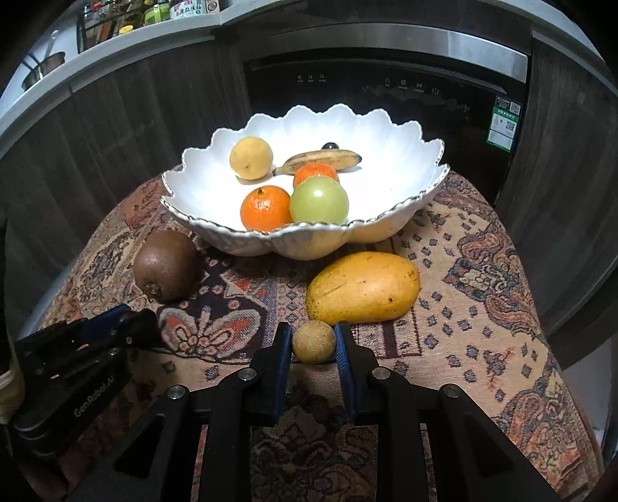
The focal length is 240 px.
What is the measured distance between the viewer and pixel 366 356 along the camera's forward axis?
0.09 m

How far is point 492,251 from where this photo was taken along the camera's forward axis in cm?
18.1

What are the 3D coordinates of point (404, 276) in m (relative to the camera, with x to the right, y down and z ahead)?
(0.056, 0.006, 0.138)

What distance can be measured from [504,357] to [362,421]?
13.3 cm

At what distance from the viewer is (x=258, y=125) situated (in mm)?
297

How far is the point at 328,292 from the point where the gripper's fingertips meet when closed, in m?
0.03

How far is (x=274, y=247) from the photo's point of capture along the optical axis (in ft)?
0.47

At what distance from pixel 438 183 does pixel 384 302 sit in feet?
0.31

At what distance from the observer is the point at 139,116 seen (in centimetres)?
32.9

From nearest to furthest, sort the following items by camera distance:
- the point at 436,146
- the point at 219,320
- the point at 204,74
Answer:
the point at 219,320 < the point at 436,146 < the point at 204,74

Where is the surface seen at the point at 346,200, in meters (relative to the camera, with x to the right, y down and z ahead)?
(0.027, -0.051, 0.179)

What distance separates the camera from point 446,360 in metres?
0.13

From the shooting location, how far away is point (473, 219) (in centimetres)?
21.3

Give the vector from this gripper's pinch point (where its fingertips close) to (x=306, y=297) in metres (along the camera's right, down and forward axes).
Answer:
(-0.005, -0.016, 0.026)

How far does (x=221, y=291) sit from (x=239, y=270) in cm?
2.4

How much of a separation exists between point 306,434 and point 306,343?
0.06 metres

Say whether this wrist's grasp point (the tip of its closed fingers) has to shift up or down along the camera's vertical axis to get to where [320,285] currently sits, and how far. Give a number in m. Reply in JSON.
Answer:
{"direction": "up", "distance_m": 0.024}

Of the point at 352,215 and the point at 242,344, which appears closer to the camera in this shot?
the point at 242,344

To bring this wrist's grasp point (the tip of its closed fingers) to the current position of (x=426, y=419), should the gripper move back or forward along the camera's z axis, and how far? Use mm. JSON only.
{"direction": "back", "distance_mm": 68}

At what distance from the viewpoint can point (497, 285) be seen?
0.16 m

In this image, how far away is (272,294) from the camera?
0.18 m

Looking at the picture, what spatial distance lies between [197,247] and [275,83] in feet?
1.44

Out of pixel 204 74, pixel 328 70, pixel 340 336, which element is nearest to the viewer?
pixel 340 336

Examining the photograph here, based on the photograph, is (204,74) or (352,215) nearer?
(352,215)

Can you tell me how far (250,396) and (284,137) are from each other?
33.2cm

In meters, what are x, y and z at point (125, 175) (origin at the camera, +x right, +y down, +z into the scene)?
(-0.406, -0.197, 0.370)

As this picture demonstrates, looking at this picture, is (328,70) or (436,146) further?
(328,70)
